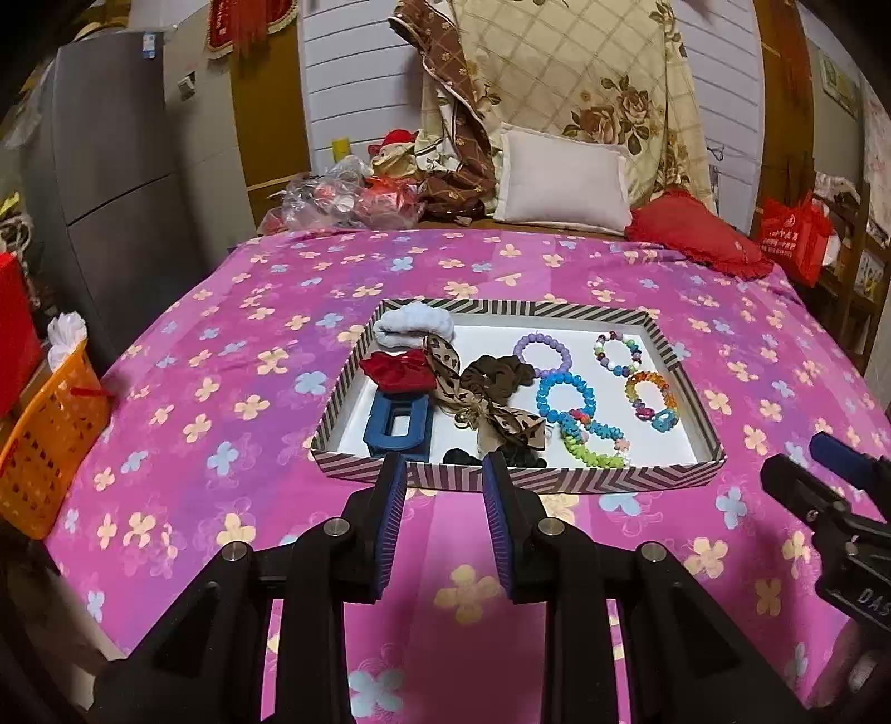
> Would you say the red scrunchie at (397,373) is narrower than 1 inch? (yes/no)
no
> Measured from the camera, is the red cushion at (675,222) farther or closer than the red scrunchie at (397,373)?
farther
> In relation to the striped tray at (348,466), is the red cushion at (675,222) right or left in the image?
right
